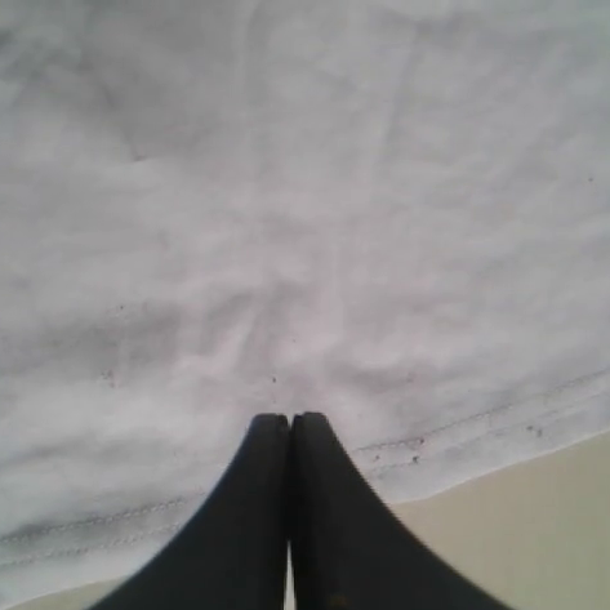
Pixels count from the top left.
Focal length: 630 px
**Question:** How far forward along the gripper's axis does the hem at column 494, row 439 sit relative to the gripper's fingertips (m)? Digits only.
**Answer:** 0.073

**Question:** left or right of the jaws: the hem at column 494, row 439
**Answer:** right

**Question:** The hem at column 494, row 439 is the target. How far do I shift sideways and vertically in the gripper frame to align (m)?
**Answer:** right by 0.066, down by 0.044

